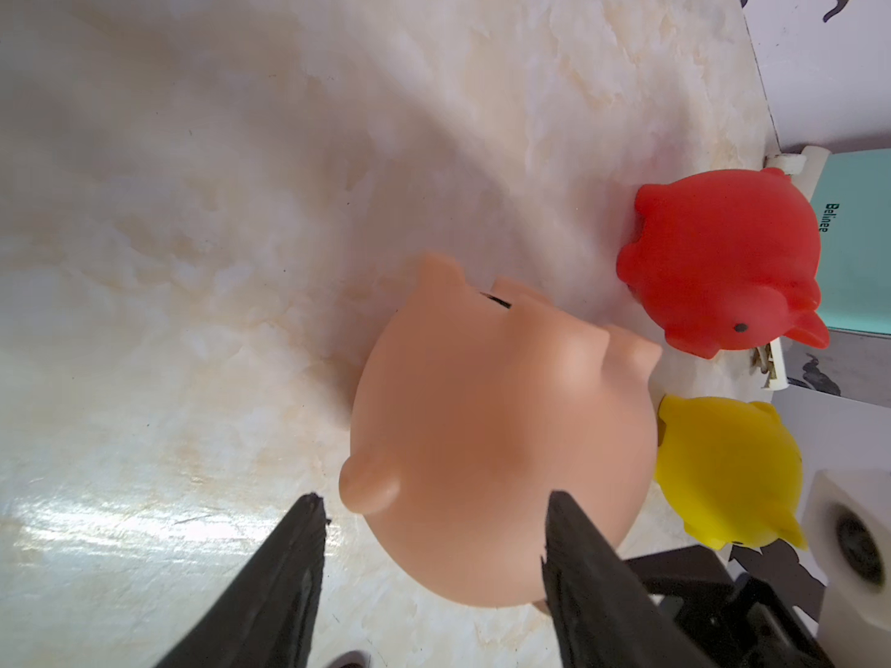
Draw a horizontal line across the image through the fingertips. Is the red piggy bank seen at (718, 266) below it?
No.
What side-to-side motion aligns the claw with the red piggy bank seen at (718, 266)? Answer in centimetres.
Close to 17.2 centimetres to the right.
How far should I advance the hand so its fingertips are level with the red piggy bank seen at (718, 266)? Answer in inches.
Something like 6.4 inches.
